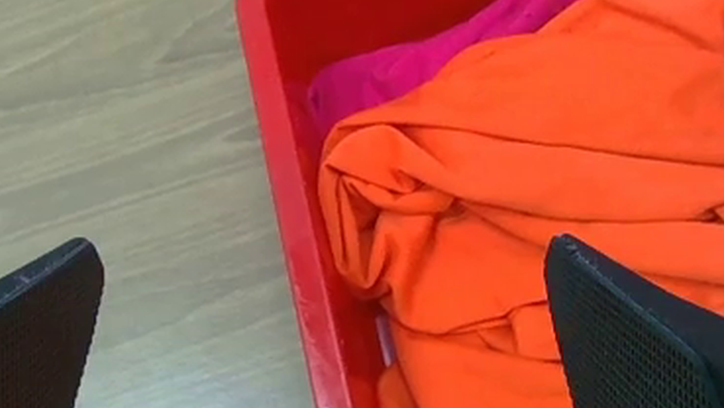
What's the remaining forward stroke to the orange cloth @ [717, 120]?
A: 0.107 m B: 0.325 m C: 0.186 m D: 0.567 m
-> A
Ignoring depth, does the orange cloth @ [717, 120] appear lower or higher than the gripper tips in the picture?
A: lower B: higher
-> B
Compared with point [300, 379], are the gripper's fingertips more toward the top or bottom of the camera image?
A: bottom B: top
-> B
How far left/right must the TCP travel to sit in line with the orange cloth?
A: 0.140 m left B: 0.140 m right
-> B
